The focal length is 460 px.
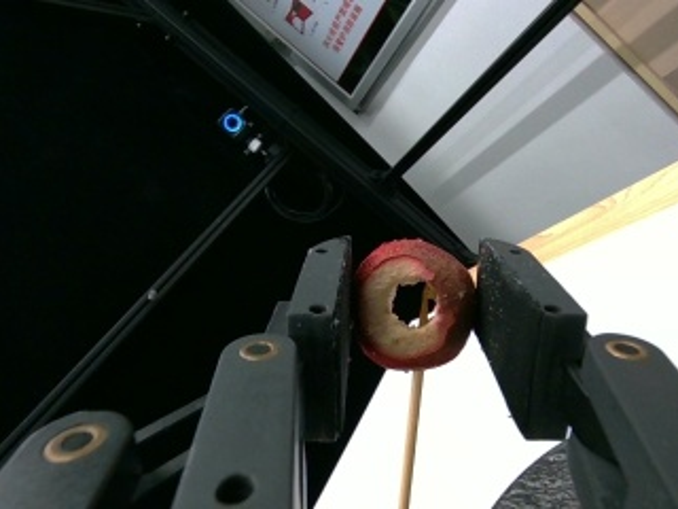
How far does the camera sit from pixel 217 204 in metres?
1.455

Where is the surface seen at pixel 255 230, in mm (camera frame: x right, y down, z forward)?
(-259, -77, 1479)

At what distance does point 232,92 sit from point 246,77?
67 millimetres

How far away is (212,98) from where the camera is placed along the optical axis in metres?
1.557

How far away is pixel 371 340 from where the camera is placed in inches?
4.17

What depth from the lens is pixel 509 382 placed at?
0.278 feet

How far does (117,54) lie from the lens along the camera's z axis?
57.33 inches

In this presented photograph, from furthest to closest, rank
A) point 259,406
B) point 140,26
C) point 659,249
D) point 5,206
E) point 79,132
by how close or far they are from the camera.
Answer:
point 140,26
point 79,132
point 5,206
point 659,249
point 259,406

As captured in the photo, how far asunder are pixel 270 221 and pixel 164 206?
0.317 m

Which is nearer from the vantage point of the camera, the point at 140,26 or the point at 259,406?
the point at 259,406

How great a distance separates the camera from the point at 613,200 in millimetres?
441

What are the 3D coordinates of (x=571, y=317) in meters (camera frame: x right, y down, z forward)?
(0.037, 0.010, 0.070)

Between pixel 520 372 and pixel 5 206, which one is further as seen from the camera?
pixel 5 206

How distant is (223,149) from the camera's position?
152.5 centimetres

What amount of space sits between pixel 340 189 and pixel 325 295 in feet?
5.085

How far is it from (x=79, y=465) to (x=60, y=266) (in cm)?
134.0

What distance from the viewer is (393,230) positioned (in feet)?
5.284

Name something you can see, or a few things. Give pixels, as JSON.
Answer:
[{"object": "cored red fruit ring", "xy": [414, 306]}]
